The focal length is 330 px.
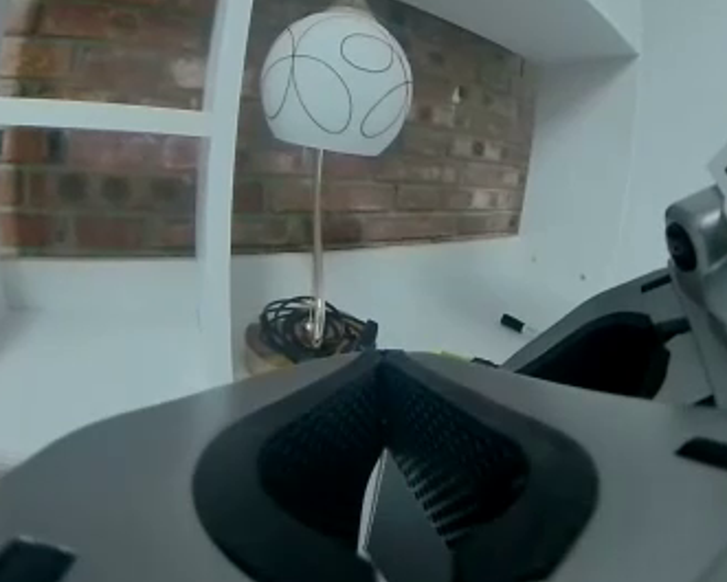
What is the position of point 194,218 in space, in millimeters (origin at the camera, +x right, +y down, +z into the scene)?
(-255, -97, 462)

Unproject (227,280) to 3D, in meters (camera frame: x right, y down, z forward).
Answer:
(-0.091, -0.004, 0.218)

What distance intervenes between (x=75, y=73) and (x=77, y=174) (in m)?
0.14

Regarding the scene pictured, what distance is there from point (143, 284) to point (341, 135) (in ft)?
1.09

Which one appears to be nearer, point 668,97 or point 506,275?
point 668,97

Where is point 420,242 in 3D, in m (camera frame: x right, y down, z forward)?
(0.121, -0.099, 0.695)

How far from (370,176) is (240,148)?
23.5 cm

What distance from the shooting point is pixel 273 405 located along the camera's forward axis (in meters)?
0.08

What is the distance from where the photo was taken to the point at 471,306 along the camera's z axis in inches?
22.29

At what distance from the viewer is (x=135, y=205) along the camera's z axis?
414 millimetres

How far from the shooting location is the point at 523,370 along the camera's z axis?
0.465 ft

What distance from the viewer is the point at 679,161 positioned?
42.3 cm

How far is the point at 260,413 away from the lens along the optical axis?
0.241 feet

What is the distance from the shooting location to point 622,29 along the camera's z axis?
1.138 feet

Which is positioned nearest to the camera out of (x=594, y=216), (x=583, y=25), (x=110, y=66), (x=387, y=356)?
(x=387, y=356)

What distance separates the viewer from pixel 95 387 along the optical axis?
0.28m

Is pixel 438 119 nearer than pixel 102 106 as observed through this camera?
No

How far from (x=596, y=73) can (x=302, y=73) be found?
664 mm

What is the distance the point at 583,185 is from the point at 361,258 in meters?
0.49

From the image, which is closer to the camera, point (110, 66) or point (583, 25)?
point (110, 66)

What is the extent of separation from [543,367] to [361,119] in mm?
191

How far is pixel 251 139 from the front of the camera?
0.45 metres

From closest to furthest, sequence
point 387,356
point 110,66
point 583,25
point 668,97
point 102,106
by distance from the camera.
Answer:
point 387,356 → point 102,106 → point 110,66 → point 583,25 → point 668,97
